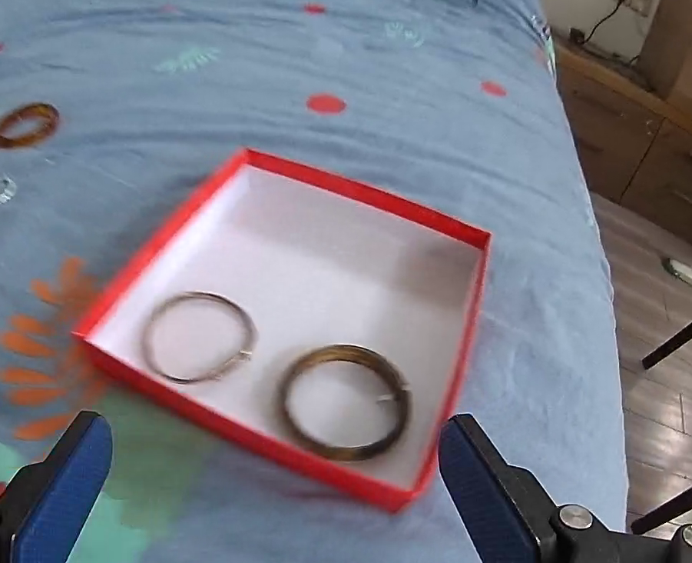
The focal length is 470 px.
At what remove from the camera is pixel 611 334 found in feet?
1.242

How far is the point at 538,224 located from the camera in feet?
1.428

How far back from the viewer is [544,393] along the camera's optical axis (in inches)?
11.96

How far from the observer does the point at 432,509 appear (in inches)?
9.18

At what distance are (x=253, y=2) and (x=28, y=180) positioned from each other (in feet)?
1.945

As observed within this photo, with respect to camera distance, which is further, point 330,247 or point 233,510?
point 330,247

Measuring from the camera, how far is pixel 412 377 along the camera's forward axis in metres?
0.290

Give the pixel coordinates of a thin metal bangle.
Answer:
(200, 348)

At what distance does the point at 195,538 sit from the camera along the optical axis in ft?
0.661

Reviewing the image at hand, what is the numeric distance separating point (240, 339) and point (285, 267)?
0.069 meters

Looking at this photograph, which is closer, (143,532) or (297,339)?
(143,532)

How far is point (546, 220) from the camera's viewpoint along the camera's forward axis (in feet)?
1.467

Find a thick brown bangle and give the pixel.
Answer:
(346, 402)

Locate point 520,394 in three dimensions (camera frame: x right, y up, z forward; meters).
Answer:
(0.119, -0.074, 0.297)

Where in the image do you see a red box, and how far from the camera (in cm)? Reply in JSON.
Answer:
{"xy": [449, 224], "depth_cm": 34.4}

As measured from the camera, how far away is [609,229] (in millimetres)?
1381

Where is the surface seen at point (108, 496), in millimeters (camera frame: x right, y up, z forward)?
(-120, -113, 206)

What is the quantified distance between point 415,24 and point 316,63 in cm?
33.8

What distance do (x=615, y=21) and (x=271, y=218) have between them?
177.9 centimetres

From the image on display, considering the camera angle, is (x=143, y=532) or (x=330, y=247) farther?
(x=330, y=247)
